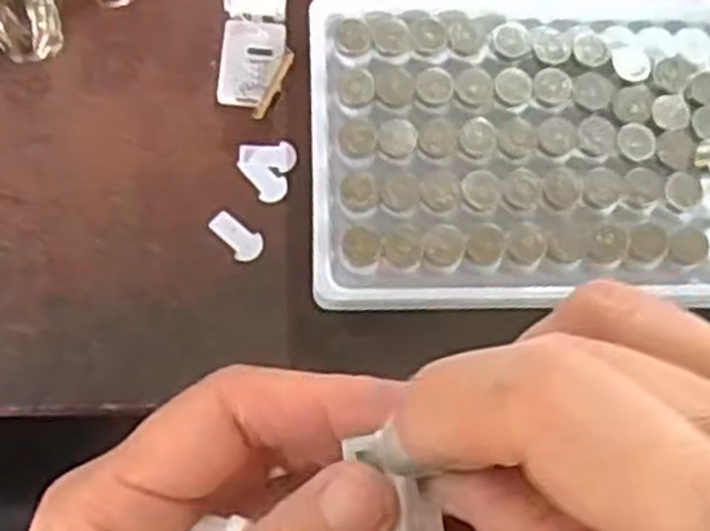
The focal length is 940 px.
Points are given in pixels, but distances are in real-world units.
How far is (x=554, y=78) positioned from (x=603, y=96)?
0.015 meters

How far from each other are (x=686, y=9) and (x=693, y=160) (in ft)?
0.179

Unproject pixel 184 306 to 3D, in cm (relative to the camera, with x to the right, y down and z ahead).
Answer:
(-5.0, 1.2, 27.5)

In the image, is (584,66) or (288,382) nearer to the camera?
(288,382)

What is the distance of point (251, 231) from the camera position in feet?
0.925

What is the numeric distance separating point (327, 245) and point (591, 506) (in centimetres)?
14.1

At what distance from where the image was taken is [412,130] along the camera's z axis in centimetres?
27.9

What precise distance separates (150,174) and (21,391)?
74 millimetres

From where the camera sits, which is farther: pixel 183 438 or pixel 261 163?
pixel 261 163

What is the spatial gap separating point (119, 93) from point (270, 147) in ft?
0.170

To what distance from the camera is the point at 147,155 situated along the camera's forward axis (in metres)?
0.286

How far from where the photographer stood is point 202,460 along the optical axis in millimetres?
204

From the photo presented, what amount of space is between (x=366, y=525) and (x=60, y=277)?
0.436 ft

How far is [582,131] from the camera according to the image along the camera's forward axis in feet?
0.903

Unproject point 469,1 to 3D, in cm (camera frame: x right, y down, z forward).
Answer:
(3.6, -8.3, 29.3)

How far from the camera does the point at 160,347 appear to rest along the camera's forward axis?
0.271 metres

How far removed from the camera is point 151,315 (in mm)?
273

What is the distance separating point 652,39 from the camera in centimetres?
29.0

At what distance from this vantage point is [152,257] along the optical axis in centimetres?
27.8

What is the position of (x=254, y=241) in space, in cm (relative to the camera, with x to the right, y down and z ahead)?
(-3.0, -0.7, 28.1)

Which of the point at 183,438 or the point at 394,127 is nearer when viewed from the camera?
the point at 183,438
